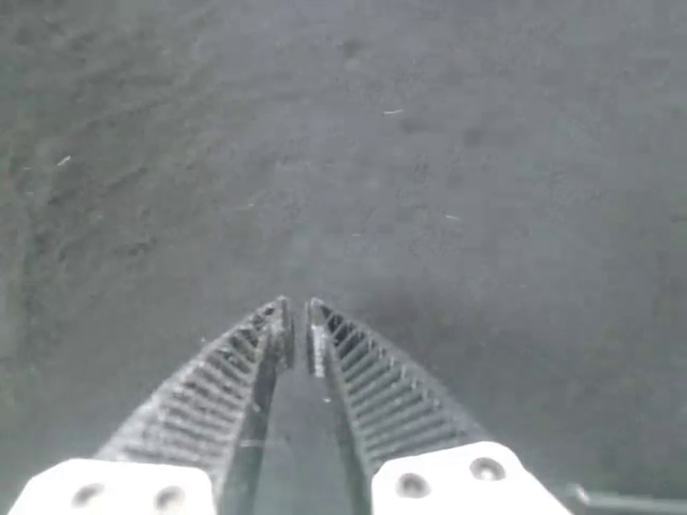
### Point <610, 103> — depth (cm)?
15.7

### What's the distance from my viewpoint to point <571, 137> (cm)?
15.7

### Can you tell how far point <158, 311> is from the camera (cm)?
15.4

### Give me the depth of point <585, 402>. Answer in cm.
15.2

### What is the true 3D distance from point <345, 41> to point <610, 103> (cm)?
8.8

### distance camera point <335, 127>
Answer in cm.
15.7

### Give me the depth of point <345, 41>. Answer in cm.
15.8

